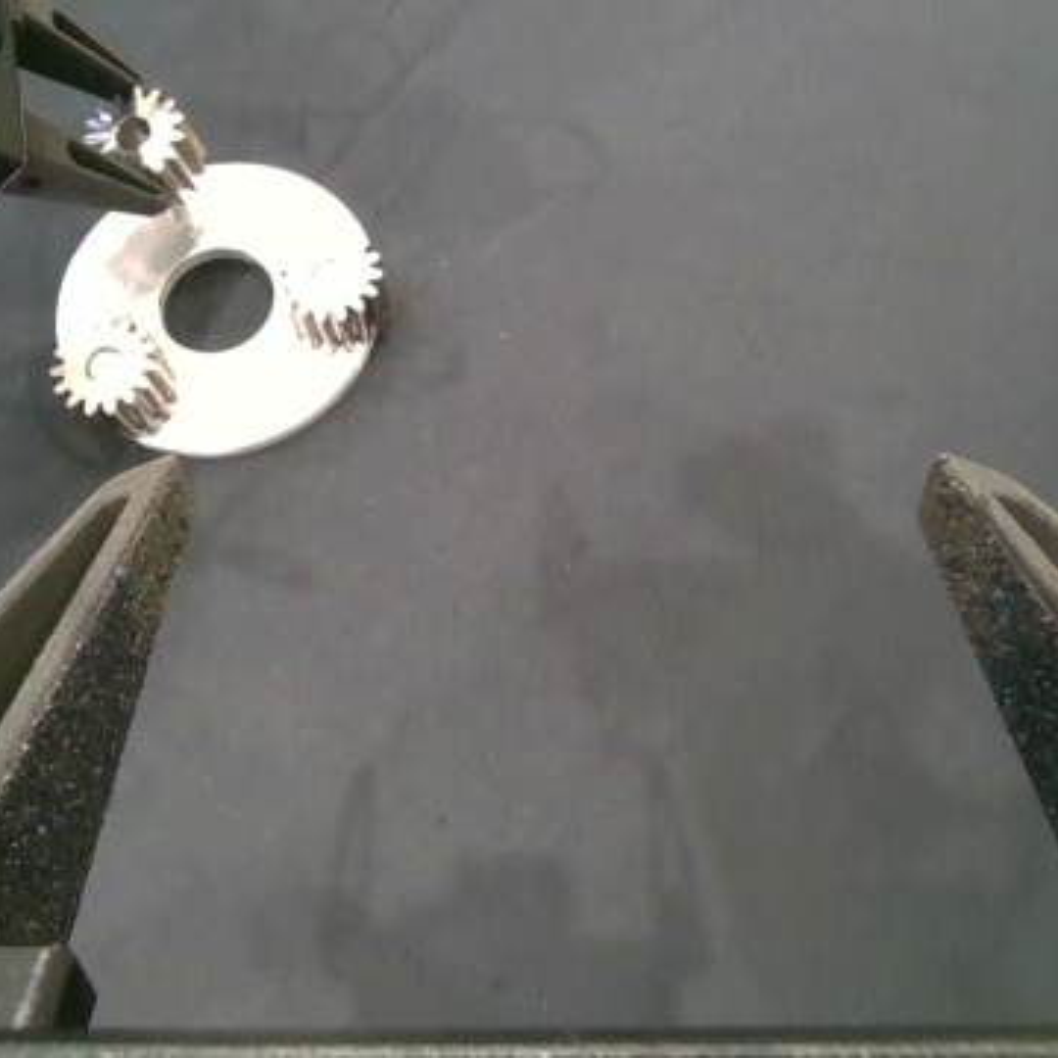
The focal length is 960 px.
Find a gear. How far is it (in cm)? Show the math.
Position in the image: (142, 133)
Edge pixels: (133, 166), (170, 99)
Span in pixels = √((170 - 133)² + (166 - 99)²) = 77 px
True span ≈ 3.0 cm
Distance = focal length × true span / span in pixels = 960 × 3.0 / 77 = 37.4 cm
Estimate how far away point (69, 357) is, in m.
0.374
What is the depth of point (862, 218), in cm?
41.0
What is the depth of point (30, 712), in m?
0.083
